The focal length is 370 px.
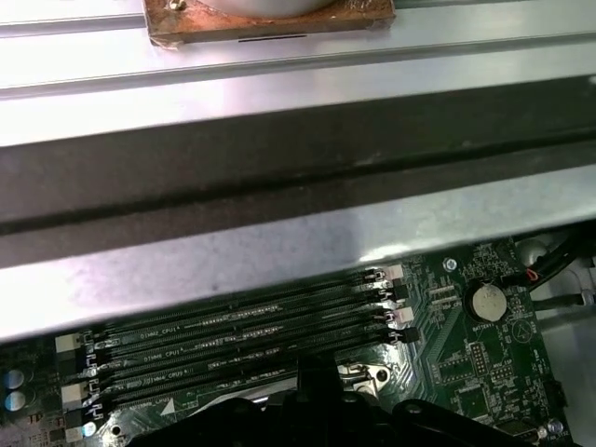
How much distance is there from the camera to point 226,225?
0.126 ft

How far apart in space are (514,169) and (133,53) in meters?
0.23

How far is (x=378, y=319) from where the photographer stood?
18.5 cm

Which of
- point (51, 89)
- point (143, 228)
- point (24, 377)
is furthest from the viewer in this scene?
point (51, 89)

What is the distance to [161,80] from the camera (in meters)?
0.22

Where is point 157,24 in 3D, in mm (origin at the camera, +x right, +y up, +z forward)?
(-81, 119, 215)

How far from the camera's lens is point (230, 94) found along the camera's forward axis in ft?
0.73

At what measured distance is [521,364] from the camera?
198mm

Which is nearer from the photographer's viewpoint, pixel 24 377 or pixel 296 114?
pixel 296 114

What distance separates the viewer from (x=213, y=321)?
177mm

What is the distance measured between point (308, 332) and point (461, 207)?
150 millimetres

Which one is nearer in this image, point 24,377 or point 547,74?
point 24,377

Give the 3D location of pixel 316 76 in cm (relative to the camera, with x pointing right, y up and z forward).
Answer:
(1.3, 9.6, 23.5)

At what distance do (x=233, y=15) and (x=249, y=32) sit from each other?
0.01 metres

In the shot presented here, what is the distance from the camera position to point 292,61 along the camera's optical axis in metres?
0.23

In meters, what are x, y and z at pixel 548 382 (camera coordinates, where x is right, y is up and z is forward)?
(0.137, -0.084, 0.198)

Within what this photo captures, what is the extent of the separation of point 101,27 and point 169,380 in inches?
8.05

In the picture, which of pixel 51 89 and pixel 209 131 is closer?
pixel 209 131

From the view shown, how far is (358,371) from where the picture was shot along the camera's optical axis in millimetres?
182

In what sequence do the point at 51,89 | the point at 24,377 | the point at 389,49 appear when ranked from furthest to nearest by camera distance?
the point at 389,49 > the point at 51,89 > the point at 24,377

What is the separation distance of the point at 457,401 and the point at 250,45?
0.24 meters

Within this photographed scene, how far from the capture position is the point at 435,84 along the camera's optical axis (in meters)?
0.25

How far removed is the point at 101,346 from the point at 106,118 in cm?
12.6
